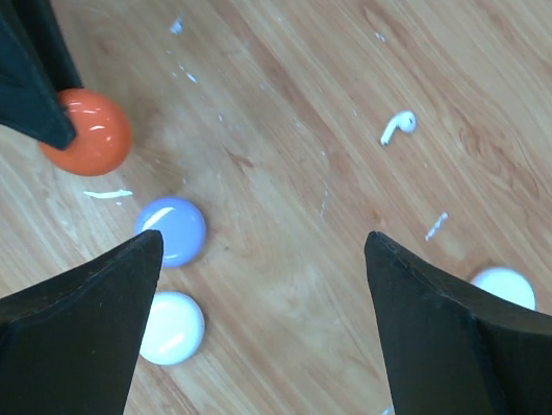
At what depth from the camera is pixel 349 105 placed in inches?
12.31

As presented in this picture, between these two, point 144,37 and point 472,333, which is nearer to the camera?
point 472,333

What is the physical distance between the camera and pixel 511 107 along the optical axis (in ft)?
1.054

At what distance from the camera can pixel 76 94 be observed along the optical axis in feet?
0.684

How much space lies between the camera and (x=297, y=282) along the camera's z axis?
0.306 meters

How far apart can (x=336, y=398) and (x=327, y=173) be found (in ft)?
0.550

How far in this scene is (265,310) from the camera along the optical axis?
0.995 ft

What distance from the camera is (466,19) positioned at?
1.055 feet

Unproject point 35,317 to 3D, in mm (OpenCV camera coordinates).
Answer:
(-44, 20, 76)

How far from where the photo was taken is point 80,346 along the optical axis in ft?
0.302

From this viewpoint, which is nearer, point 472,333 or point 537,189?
point 472,333

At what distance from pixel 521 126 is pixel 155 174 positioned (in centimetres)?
29.2

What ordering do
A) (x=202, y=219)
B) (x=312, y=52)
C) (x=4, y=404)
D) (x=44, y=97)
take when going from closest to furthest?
(x=4, y=404) < (x=44, y=97) < (x=202, y=219) < (x=312, y=52)

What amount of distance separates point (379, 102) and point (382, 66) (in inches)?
1.18

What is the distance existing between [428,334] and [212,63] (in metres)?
0.270

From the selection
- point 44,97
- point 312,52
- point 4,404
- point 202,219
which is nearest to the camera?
point 4,404

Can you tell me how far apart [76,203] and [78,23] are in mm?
137

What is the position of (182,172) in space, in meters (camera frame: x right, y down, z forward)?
(-0.070, -0.026, 0.303)

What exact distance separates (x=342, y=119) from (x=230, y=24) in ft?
0.374

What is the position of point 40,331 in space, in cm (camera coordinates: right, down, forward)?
(-4.4, 2.3, 7.6)

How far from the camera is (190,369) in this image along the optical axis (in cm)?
29.8

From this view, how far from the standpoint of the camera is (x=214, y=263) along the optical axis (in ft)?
0.991
